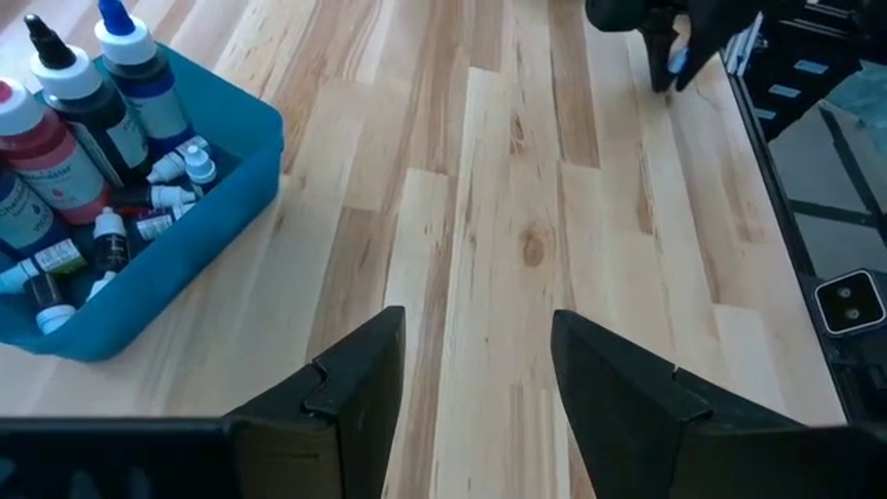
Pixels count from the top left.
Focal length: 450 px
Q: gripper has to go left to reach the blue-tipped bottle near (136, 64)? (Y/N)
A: Y
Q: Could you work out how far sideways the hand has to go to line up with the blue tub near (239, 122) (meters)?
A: Just about 0.158 meters left.
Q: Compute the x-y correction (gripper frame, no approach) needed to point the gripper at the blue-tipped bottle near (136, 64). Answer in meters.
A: It's 0.199 meters left and 0.072 meters up in the gripper's frame.
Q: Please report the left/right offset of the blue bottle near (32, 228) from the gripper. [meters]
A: Probably 0.252 meters left.
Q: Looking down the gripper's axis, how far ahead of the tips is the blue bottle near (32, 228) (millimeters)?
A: Approx. 150 millimeters.
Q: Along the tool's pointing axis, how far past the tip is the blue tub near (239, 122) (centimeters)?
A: Something like 23.0 centimeters.
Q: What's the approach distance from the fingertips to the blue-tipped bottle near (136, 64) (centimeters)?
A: Something like 19.5 centimeters.
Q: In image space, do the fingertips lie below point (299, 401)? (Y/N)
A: N.
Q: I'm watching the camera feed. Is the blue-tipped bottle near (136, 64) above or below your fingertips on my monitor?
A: In the picture, the blue-tipped bottle near (136, 64) is above the fingertips.
